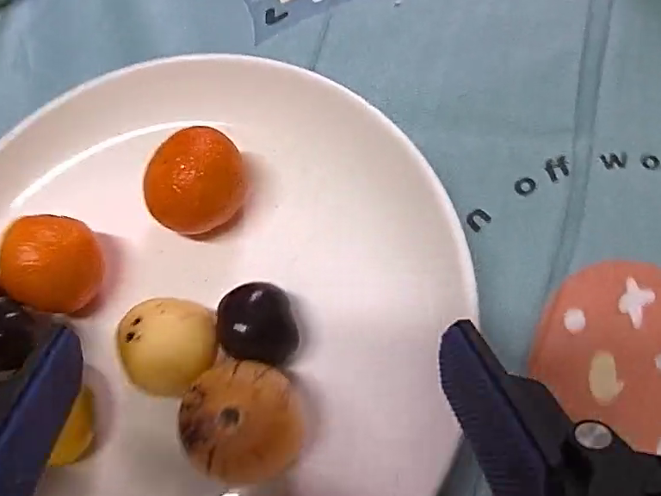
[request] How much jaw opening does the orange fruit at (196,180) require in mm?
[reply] 41 millimeters
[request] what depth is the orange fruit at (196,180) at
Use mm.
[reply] 204 millimeters
